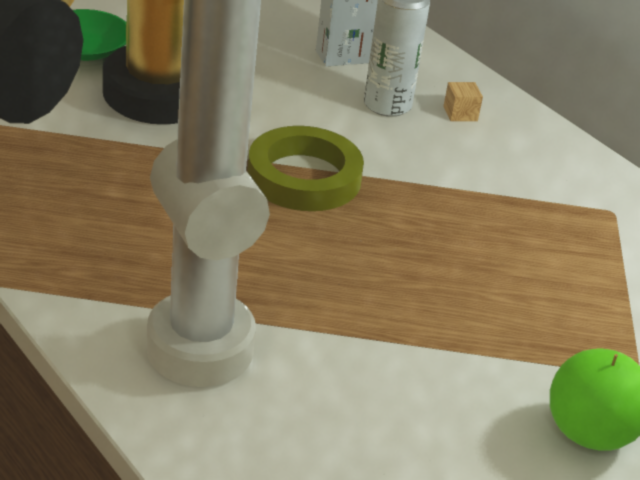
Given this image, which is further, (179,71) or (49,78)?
(179,71)

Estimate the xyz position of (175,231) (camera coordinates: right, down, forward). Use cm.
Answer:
(-10.7, -0.6, 92.1)

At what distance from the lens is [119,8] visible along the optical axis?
1.46 meters

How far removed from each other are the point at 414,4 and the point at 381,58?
7.0cm

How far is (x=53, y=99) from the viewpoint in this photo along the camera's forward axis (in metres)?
0.89

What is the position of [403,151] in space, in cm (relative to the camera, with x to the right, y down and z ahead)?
(8.6, -9.1, 127.7)

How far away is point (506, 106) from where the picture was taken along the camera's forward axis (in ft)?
4.49

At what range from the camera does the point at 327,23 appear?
1.37 m

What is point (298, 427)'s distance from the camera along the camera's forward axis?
95.5 cm

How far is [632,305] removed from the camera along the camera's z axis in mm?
1115

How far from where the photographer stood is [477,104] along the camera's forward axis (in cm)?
132.5

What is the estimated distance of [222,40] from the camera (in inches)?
31.79

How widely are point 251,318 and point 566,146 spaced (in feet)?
1.57

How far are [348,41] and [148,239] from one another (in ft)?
1.29

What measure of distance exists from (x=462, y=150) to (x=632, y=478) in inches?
17.63

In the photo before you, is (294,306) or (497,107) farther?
(497,107)

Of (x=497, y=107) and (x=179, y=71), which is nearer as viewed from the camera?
(x=179, y=71)
